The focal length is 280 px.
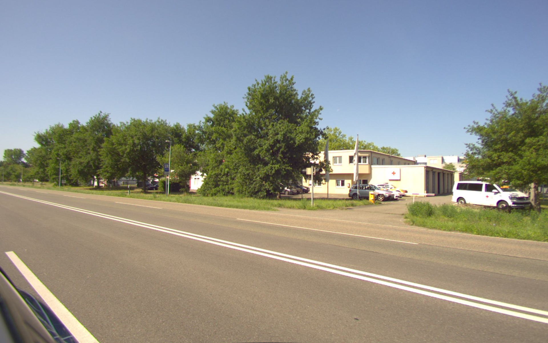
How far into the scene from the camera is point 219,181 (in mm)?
31439

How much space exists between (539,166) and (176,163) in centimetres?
3146

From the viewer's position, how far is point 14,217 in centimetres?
1094

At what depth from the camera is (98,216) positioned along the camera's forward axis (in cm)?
1092

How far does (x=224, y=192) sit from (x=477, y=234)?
24158 mm

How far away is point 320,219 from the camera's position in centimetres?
1151

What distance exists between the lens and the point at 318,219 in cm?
1167

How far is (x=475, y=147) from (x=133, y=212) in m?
17.1

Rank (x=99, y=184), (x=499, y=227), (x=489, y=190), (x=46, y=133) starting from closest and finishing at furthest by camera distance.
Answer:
(x=499, y=227)
(x=489, y=190)
(x=99, y=184)
(x=46, y=133)

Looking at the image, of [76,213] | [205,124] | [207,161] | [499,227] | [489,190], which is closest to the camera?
[499,227]

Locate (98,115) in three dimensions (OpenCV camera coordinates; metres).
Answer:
(-33.14, -10.42, 55.26)

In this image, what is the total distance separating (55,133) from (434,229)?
285 feet

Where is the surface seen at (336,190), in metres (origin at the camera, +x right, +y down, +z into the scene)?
(10.48, 3.03, 44.49)

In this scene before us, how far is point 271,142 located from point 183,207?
9.06m

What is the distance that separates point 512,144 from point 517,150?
100cm

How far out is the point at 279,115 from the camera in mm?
25116

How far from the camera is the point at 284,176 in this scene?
2356 cm

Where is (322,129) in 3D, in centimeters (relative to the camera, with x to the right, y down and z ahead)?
(487, -363, 2611)

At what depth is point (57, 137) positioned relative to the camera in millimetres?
63201

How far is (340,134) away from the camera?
67.1m

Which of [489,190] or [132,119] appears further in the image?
[132,119]

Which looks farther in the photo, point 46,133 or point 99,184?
point 46,133

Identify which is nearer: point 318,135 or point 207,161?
point 318,135
